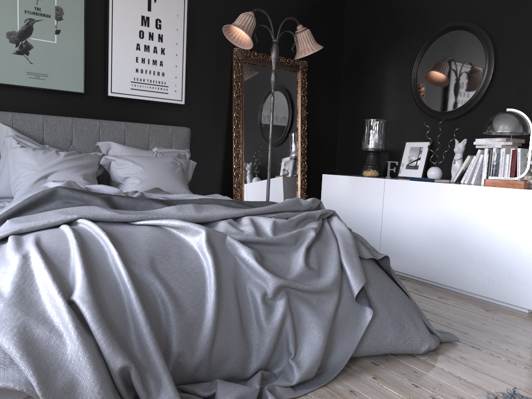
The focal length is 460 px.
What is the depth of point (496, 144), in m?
3.835
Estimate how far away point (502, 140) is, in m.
3.845
